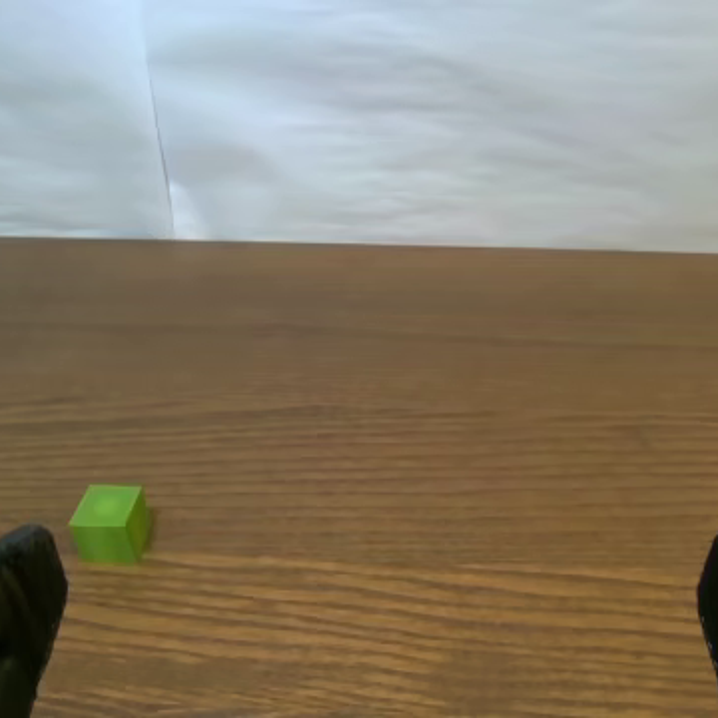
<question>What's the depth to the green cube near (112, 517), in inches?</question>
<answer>Maybe 11.7 inches.</answer>
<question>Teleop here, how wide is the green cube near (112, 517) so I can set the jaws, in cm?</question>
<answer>3.5 centimetres wide.</answer>
